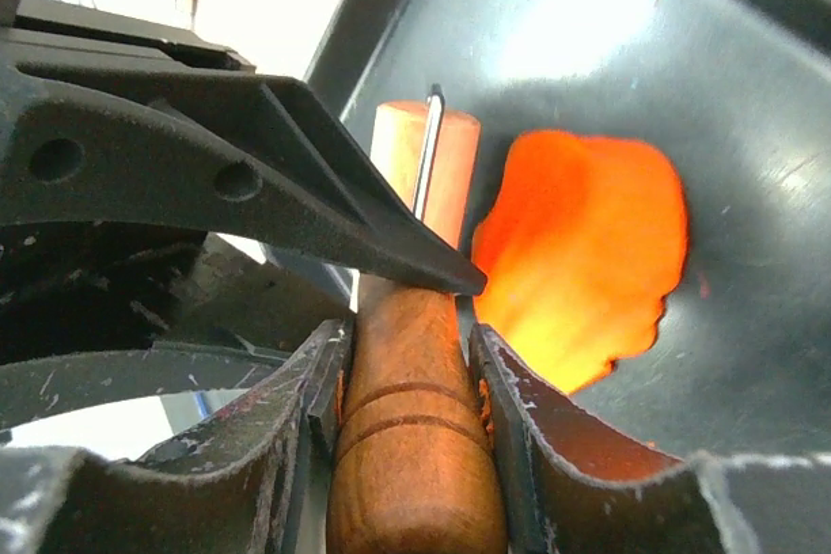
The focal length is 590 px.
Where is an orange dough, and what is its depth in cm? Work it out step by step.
Pixel: (583, 231)
Endpoints: (487, 218), (667, 293)
Apparent size = sqrt((667 - 487)**2 + (293 - 218)**2) = 195 px
Actual size ~ 7.8 cm
Depth = focal length * actual size / apparent size = 590 * 7.8 / 195 = 23.6 cm
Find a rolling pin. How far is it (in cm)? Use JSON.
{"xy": [414, 519], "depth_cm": 8.2}
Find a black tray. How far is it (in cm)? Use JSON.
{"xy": [655, 33], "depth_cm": 20.7}
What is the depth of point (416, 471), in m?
0.087
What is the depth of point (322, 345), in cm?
12.3
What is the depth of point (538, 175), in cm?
23.7
